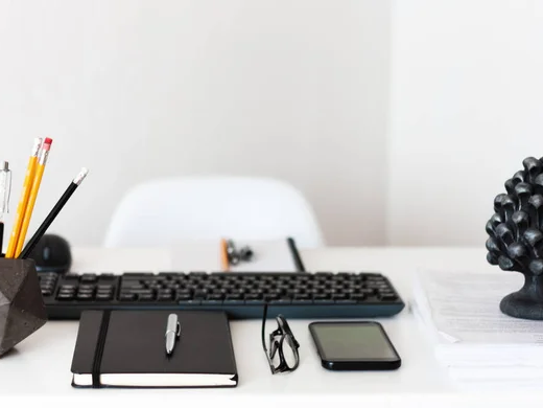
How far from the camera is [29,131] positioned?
2.33m

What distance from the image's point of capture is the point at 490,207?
203 cm

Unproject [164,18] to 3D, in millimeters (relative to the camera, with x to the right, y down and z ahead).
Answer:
(-307, -531, 2334)

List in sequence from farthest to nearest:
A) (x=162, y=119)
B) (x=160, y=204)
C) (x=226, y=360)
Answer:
1. (x=162, y=119)
2. (x=160, y=204)
3. (x=226, y=360)

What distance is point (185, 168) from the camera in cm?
242

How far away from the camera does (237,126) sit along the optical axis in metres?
2.42

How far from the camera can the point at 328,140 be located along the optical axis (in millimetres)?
2483

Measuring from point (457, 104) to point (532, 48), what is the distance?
407mm

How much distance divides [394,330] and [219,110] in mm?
1486

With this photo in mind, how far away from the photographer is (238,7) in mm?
2358

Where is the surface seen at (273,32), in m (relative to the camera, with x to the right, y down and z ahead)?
(0.00, -0.50, 2.38)

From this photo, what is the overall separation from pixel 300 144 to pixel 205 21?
1.51ft

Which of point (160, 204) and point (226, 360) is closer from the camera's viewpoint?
point (226, 360)

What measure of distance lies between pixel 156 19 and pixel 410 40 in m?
0.74

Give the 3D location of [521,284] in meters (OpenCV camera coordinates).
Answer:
(0.33, 0.11, 1.09)

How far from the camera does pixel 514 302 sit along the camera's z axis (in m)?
0.97

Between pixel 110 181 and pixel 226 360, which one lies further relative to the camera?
pixel 110 181

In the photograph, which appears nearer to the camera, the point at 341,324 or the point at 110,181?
the point at 341,324

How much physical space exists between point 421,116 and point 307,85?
1.14 ft

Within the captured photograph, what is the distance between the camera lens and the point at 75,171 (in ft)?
7.78

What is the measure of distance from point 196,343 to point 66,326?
19 cm

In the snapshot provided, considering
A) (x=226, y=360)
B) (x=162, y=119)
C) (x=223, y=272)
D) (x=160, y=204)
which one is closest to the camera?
(x=226, y=360)

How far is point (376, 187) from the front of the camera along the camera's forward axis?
2558mm
